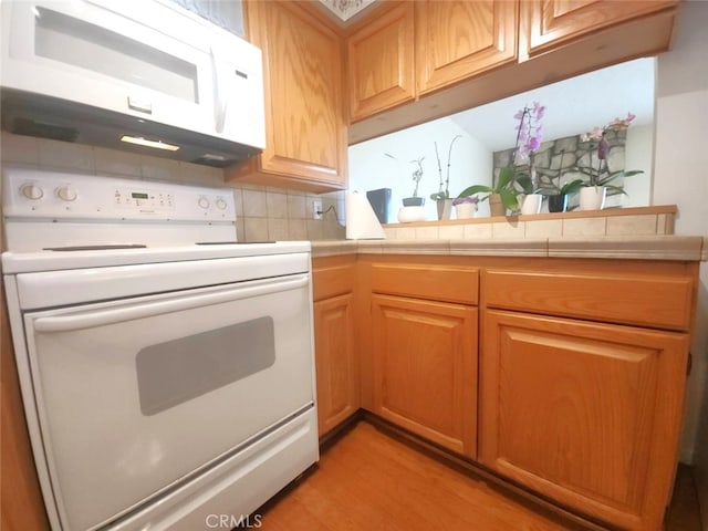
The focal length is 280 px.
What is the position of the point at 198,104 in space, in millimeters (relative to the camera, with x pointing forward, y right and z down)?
(916, -503, -520)

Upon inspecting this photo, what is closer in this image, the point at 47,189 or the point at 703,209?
the point at 47,189

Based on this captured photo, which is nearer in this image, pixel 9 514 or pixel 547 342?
pixel 9 514

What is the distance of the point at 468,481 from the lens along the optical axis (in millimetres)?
1037

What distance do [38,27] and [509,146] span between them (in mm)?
3849

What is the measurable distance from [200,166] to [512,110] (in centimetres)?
246

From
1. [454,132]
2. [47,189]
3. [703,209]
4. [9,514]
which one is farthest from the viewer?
[454,132]

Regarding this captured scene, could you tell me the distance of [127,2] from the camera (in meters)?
0.75

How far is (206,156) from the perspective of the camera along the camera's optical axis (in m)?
1.10

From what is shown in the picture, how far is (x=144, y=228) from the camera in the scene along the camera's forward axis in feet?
3.23

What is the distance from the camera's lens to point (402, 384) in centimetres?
118

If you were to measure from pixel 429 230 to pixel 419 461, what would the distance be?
1101 millimetres

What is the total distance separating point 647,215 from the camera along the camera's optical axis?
1035 millimetres

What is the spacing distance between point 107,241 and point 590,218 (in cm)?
176

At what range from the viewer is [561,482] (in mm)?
836

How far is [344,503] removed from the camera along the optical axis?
0.96 meters

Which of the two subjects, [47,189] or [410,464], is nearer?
[47,189]

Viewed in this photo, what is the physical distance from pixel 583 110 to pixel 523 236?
210cm

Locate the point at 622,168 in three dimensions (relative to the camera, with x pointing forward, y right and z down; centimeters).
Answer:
(297, 282, -102)

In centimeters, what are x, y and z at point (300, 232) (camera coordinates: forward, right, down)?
(156, -30, -18)

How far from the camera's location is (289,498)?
3.23 feet

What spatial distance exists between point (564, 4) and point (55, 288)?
154 centimetres

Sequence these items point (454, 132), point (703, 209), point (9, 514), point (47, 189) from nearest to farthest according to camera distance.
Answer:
point (9, 514) < point (47, 189) < point (703, 209) < point (454, 132)
